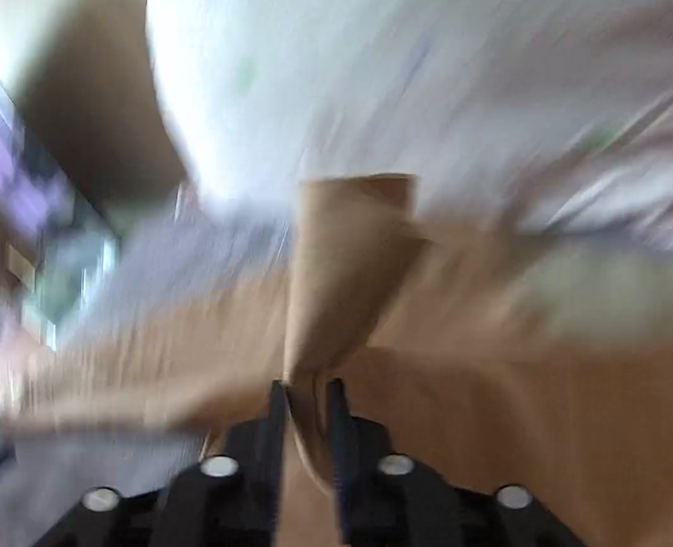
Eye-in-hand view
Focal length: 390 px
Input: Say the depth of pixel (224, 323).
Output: around 323 millimetres
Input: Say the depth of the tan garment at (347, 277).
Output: around 123 millimetres
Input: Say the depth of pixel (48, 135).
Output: around 574 millimetres
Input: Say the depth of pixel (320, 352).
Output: around 120 millimetres
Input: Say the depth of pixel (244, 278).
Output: around 344 millimetres
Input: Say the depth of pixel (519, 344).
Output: around 217 millimetres
